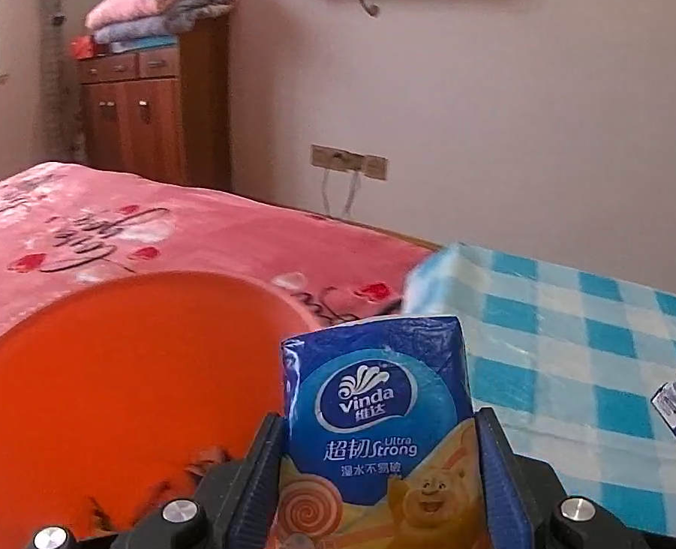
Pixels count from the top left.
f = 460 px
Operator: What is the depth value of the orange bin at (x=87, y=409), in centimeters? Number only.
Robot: 26
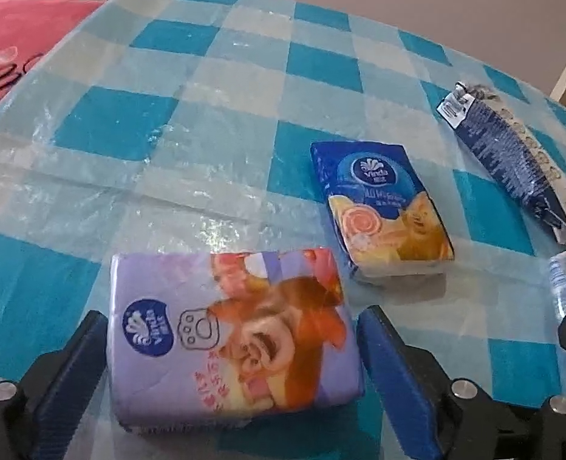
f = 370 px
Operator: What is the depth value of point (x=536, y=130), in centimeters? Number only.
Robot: 30
